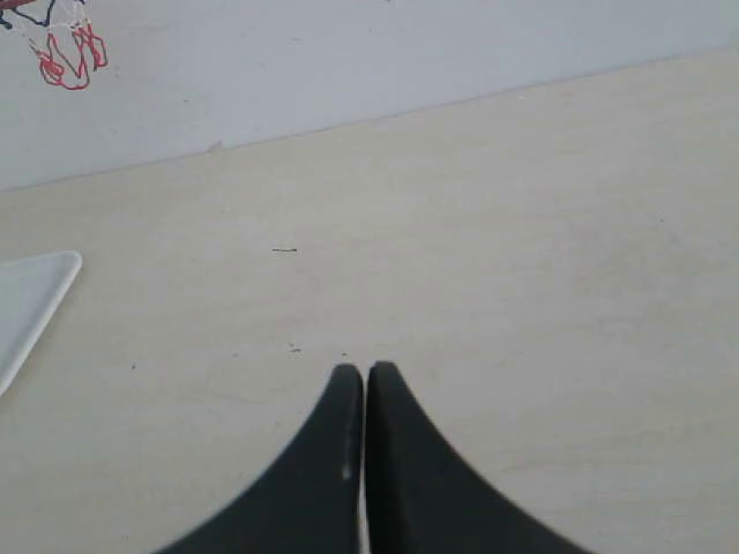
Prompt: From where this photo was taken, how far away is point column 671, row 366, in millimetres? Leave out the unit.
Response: 304

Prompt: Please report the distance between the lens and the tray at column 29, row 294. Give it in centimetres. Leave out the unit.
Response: 49.6

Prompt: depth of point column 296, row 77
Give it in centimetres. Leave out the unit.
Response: 63.6

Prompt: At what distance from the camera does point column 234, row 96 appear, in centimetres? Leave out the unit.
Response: 64.7

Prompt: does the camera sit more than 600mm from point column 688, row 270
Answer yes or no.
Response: no

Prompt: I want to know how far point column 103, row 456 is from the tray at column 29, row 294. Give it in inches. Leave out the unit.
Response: 8.8

